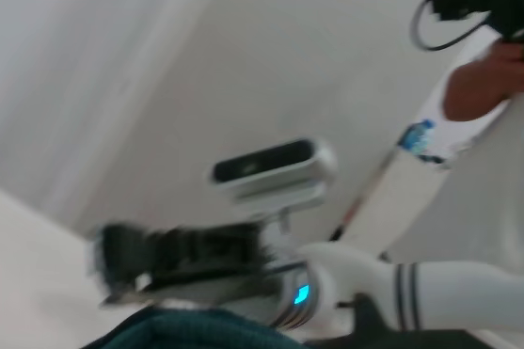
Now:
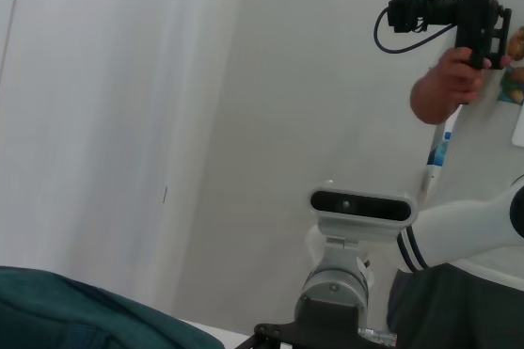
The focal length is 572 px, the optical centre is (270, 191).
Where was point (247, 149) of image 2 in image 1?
[219, 65]
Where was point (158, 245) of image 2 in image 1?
[91, 140]
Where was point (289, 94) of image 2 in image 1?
[283, 22]
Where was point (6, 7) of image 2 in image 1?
out of view
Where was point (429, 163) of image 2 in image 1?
[398, 143]
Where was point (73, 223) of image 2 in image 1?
[6, 101]
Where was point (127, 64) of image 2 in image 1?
out of view
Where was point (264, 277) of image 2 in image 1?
[191, 202]
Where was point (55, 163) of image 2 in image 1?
[6, 27]
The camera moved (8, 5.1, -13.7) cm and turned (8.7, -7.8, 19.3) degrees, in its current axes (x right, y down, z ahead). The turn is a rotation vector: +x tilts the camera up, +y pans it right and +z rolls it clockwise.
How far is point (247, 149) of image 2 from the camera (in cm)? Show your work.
In image 1: (219, 65)
Lens distortion: small
With the camera's turn undone = (219, 65) rotated by (-8.7, 7.8, -19.3) degrees = (273, 163)
Parallax in x = 273 - 247 = 26 px
Pixels from centre = 273 - 270 = 3 px
Depth = (focal length * move right - pixels from centre * move ahead) / parallax = (572 * 8 - 3 * (-13.7)) / 26 = (4576 - (-41.1)) / 26 = 4617.1 / 26 = 177.6 cm
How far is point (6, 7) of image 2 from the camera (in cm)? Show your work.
In image 1: out of view, so can't triangulate
Depth by eye ~ 65.4 cm
